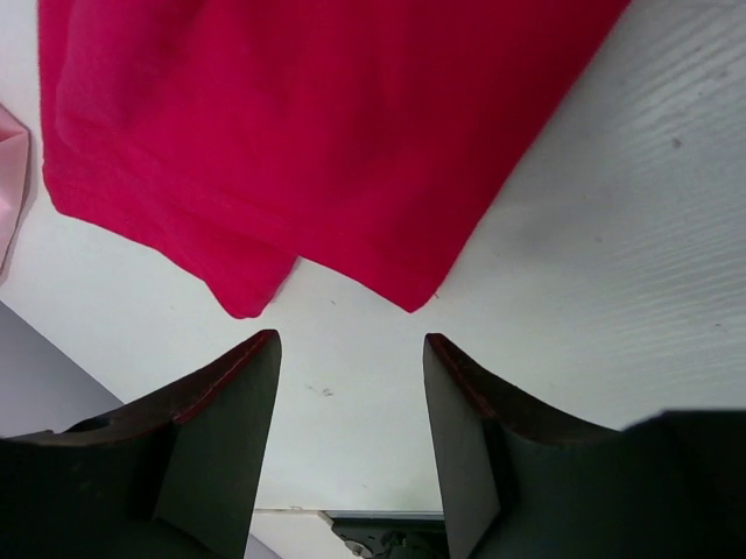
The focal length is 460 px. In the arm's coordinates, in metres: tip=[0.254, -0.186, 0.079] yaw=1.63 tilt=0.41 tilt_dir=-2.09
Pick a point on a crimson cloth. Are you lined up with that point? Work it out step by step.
Crimson cloth: pixel (245, 136)
Spot straight below the gripper: (401, 250)
Gap right in the picture ≈ -0.057 m
Gap up in the picture ≈ 0.046 m
Picture right, in the arm's axes = (cos(yaw), sin(yaw)) = (cos(1.63), sin(1.63)) = (-0.059, 0.998)
Picture up, in the arm's axes = (-sin(yaw), cos(yaw)) = (-0.998, -0.059)
Move = gap right * picture right + gap up * picture up = -0.057 * (-0.059, 0.998) + 0.046 * (-0.998, -0.059) = (-0.043, -0.060) m
Target = tip + move = (0.254, -0.186) + (-0.043, -0.060) = (0.211, -0.246) m
Distance to move = sqrt((-0.043)^2 + (-0.060)^2) = 0.074 m
Lined up (within 0.02 m)? 0.074 >= 0.02, so no
